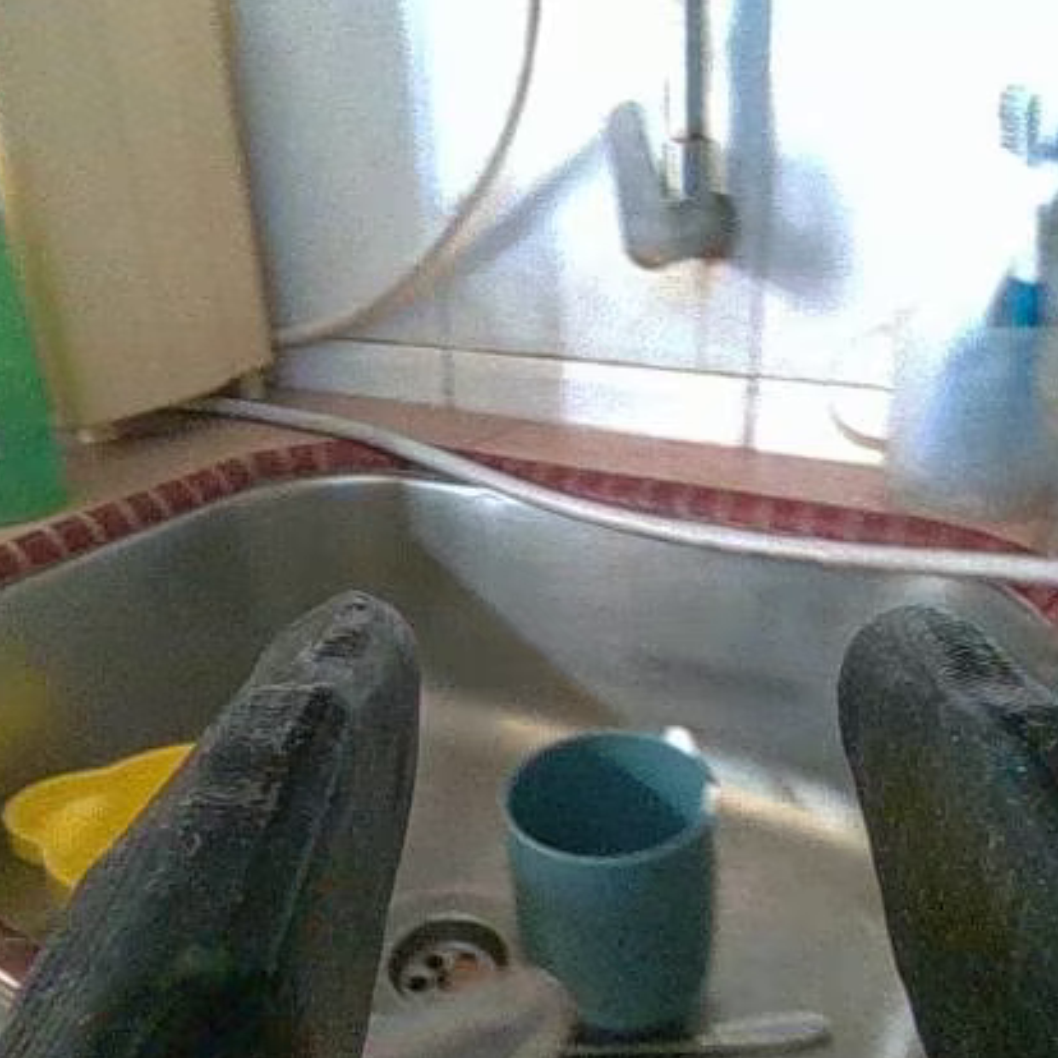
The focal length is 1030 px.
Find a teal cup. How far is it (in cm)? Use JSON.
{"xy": [609, 872], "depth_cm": 34.3}
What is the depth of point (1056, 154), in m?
0.339
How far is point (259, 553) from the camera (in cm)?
53.5
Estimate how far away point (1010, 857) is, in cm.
6.8
